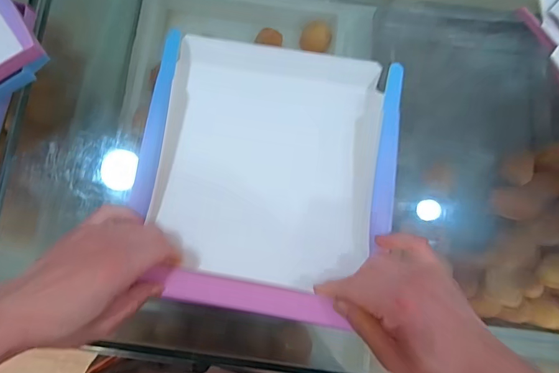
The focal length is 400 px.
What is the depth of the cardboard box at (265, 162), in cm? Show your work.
Edge pixels: (287, 50), (242, 312)
Physical span ≈ 27.6 cm
Apparent span = √((287 − 242)² + (312 − 50)²) = 266 px
Distance = focal length × physical span ÷ apparent span = 400 × 27.6 ÷ 266 = 41.5 cm
